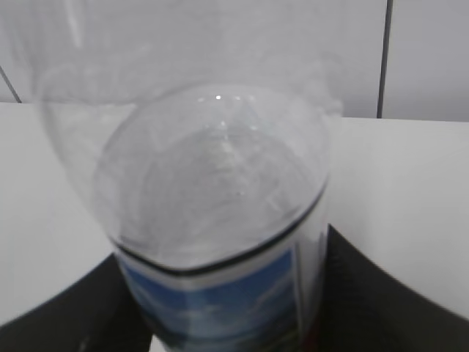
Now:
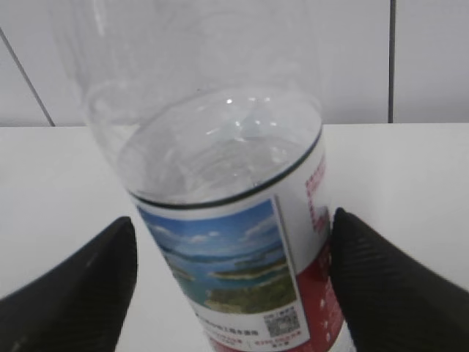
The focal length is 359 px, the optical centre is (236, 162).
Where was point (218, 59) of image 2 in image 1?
[201, 45]
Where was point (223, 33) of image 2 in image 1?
[207, 16]
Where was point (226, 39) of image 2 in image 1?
[211, 24]
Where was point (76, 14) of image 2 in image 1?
out of view
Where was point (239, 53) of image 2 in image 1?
[224, 39]
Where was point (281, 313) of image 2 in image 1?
out of view
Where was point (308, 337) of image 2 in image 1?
out of view
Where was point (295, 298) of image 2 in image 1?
out of view
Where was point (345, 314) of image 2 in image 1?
on the gripper
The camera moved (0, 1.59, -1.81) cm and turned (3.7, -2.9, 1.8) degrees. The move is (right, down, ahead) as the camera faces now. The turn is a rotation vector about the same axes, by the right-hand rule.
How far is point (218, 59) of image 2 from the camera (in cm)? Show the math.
Same point in image 1: (201, 45)
Lens distortion: small
Corrected for the turn = (201, 45) rotated by (-3.7, 2.9, -1.8) degrees = (217, 71)
Parallax in y = 71 - 59 = 12 px
Pixels from centre = 71 - 162 = -91 px
Depth = (focal length × move down - pixels from centre × move ahead) / parallax = (359 × 1.59 - (-91) × (-1.81)) / 12 = (570.81 - 164.71) / 12 = 406.1 / 12 = 33.8 cm
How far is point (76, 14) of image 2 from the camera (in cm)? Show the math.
Same point in image 1: out of view, so can't triangulate
Depth by eye ≈ 36.2 cm
